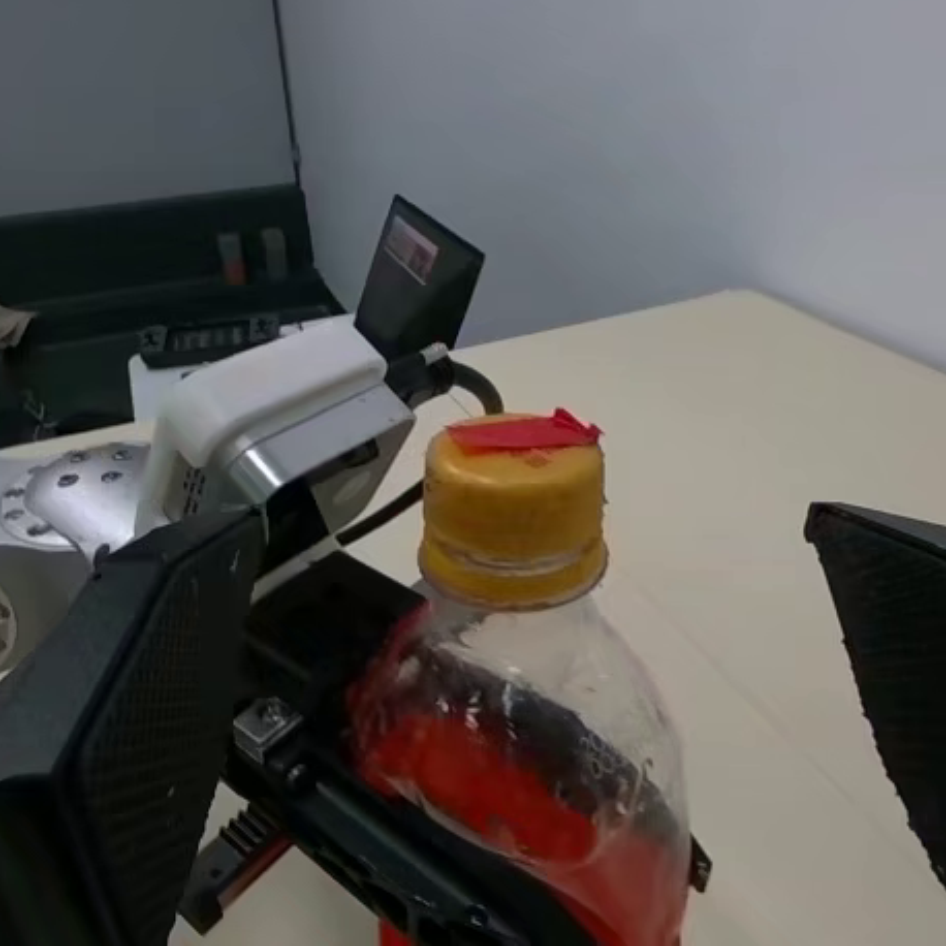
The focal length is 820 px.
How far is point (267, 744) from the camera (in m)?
0.149
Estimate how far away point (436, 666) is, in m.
0.136
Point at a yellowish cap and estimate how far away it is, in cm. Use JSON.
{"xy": [513, 517], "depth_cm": 11.2}
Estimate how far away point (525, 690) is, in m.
0.131
